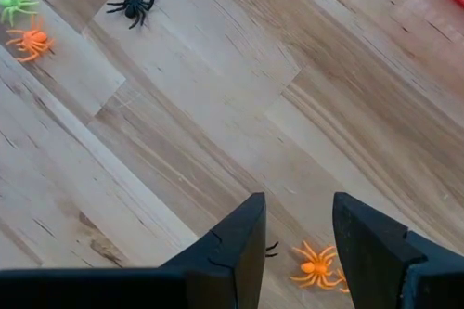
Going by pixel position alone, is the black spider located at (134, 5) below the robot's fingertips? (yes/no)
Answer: No.
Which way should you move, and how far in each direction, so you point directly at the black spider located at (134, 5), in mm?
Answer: Left: 109 mm, up: 80 mm.
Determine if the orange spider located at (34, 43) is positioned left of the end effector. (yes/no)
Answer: Yes.
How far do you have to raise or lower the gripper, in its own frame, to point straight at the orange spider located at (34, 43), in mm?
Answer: Up: 55 mm.
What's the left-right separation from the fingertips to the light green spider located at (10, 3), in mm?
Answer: Left: 202 mm.
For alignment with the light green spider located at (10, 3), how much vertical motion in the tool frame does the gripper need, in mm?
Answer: Up: 82 mm.
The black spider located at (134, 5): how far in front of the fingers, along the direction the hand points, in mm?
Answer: About 136 mm.
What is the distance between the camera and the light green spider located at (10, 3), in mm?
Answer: About 216 mm.
